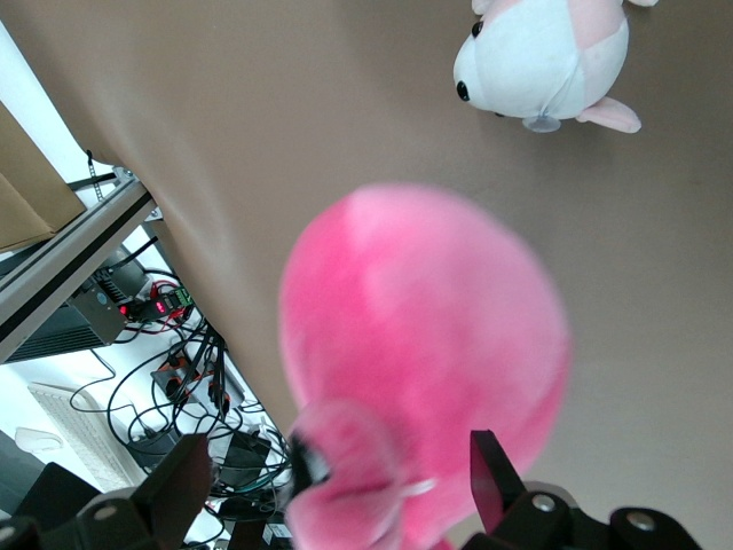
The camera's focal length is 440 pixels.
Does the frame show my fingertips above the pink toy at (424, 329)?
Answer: No.
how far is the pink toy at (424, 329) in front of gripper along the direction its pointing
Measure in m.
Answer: Estimated 0.093 meters.
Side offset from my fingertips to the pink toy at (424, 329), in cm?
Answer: It's 4.3 centimeters to the right.
